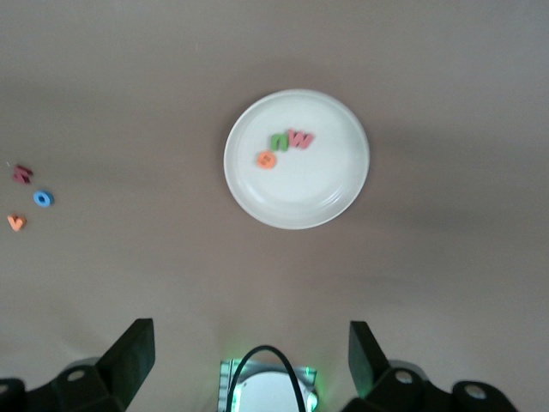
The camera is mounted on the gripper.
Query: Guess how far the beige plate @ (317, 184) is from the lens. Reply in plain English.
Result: I'd estimate 489 mm.
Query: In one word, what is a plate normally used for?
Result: Serving
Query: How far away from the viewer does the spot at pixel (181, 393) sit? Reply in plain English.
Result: Its depth is about 715 mm.
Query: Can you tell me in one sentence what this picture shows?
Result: A robot's gripper fingers are seen at the bottom of a view of a plain greyish-beige surface, with a white plate holding three small colourful letter-shaped pieces and three more pieces lying off to the left.
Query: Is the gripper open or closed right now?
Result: The gripper is open, with its two dark fingers spread wide apart.
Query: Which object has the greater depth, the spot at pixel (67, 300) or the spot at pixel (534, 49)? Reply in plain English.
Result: It's the spot at pixel (67, 300).
